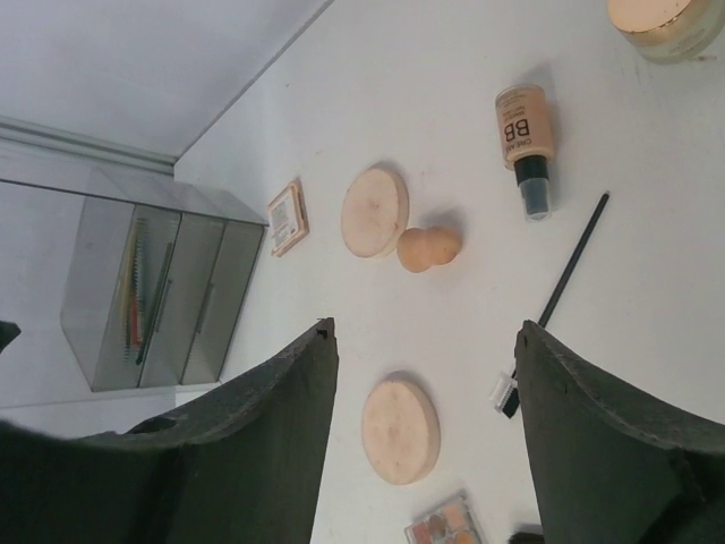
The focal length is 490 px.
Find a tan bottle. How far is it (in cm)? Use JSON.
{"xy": [526, 136], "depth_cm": 33.7}
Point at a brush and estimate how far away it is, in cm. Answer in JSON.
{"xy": [503, 397], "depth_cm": 36.9}
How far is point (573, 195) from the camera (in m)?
0.343
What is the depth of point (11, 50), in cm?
63.5
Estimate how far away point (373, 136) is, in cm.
50.4
